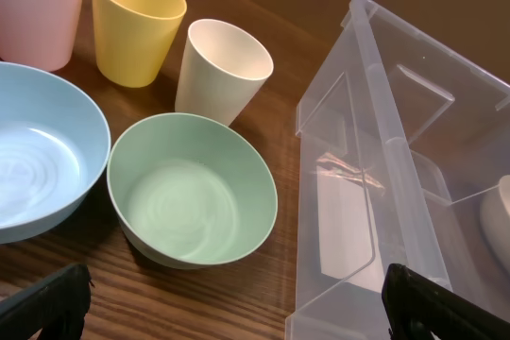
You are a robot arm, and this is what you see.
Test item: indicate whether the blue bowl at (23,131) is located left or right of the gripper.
left
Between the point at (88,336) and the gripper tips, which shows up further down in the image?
the point at (88,336)
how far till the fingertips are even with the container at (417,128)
approximately 0.329 m
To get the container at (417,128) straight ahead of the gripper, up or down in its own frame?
down
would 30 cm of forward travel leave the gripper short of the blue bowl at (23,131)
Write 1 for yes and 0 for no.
0
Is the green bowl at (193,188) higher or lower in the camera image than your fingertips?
higher
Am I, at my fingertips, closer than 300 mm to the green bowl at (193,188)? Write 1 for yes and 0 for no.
1
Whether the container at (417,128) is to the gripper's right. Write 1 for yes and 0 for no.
1
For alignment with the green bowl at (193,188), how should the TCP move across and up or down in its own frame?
left 0.038 m, down 0.052 m
